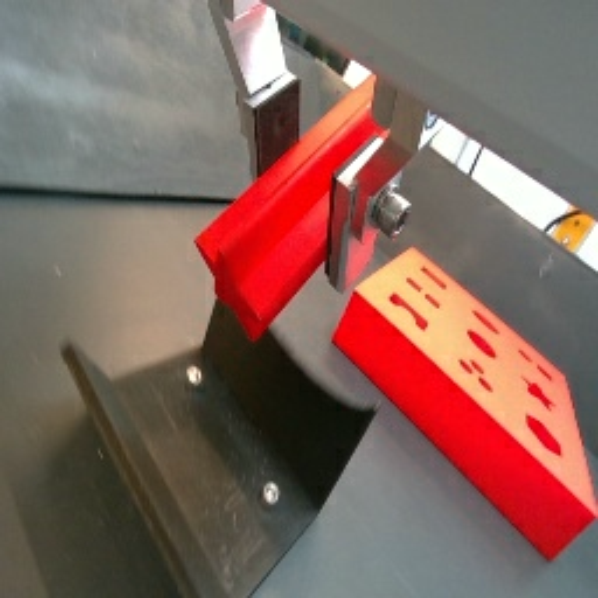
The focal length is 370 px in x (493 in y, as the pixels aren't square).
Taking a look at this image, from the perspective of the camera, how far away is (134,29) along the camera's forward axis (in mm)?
384

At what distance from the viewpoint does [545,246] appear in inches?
20.03

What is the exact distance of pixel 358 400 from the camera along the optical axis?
32.2cm

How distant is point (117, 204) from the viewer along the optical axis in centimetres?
34.8

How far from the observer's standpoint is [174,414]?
21.7 cm

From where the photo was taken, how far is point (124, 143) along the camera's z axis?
0.36 m

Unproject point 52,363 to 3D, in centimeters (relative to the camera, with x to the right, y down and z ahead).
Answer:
(-14.0, 2.8, 21.0)

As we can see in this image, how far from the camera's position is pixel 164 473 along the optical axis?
0.19 meters

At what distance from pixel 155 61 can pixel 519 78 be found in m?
0.43

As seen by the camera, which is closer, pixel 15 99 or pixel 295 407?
pixel 295 407

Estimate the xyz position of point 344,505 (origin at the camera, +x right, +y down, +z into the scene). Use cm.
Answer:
(3.5, 10.3, 24.0)

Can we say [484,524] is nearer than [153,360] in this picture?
No

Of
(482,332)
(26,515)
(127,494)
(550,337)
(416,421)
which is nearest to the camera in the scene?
(26,515)

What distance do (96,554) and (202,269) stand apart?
21.0cm

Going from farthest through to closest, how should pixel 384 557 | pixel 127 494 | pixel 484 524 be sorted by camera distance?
pixel 484 524
pixel 384 557
pixel 127 494

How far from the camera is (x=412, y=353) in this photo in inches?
12.85

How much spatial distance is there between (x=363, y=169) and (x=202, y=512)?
15.1cm

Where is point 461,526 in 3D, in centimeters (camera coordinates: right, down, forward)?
(13.0, 13.1, 27.7)

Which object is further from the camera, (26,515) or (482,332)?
(482,332)

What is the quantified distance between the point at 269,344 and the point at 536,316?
0.45m

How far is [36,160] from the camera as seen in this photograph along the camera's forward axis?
29.8 centimetres

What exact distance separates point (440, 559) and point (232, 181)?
378 millimetres

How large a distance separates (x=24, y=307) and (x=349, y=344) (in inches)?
10.26
